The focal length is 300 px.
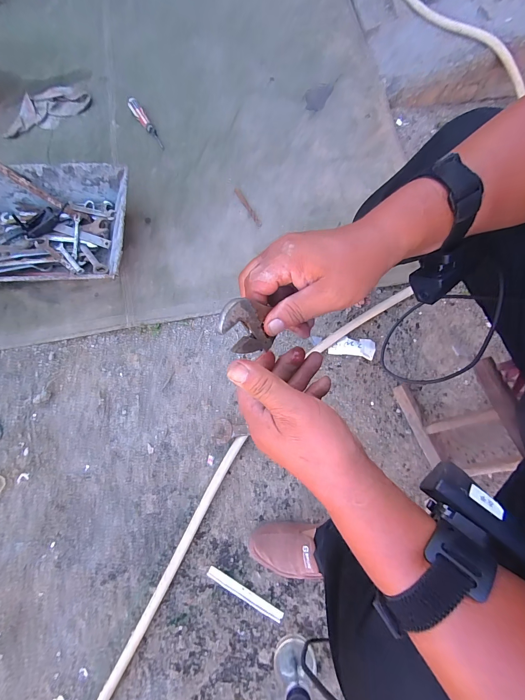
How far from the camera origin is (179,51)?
2.939ft

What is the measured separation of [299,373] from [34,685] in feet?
2.69

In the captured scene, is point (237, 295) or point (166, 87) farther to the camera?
point (166, 87)

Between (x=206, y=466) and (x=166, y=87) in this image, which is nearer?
(x=206, y=466)

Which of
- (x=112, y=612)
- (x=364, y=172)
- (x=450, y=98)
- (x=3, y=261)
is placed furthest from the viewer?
(x=450, y=98)

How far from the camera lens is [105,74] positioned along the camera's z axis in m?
0.89

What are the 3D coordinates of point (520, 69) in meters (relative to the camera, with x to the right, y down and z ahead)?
(0.748, -0.813, 0.859)

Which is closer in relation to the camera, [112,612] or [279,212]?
[112,612]

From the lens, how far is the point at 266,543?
24.44 inches

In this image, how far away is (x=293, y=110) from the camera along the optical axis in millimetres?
877

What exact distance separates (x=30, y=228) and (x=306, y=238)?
81.0 cm

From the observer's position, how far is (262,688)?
0.59 m

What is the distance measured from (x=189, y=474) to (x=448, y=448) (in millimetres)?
614

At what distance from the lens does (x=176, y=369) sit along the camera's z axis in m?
0.73

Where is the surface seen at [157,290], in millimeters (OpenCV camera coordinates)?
(-268, -152, 758)

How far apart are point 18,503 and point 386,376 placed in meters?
0.88

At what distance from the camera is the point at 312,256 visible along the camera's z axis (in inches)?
9.04

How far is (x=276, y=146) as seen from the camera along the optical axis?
2.803 ft

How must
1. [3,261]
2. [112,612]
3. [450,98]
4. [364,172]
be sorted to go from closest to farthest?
[112,612], [3,261], [364,172], [450,98]

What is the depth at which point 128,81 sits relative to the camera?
2.890 ft

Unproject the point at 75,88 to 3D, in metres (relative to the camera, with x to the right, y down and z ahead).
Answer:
(-0.544, -0.761, 0.862)

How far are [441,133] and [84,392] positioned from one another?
810 millimetres

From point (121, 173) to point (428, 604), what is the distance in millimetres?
917
